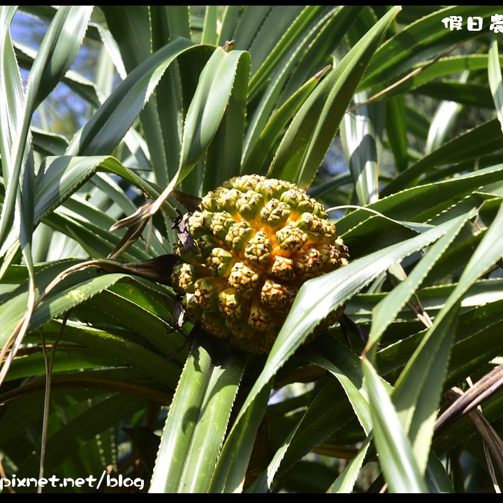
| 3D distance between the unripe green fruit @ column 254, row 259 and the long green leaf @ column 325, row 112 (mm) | 210 |
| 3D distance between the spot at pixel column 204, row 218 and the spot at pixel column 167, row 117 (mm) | 262 |
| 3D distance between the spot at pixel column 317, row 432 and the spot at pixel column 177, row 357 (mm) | 182 |
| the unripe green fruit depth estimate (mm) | 979 |
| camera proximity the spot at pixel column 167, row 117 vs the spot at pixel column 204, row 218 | spot at pixel column 204, row 218 |
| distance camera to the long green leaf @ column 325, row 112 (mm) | 1084 |
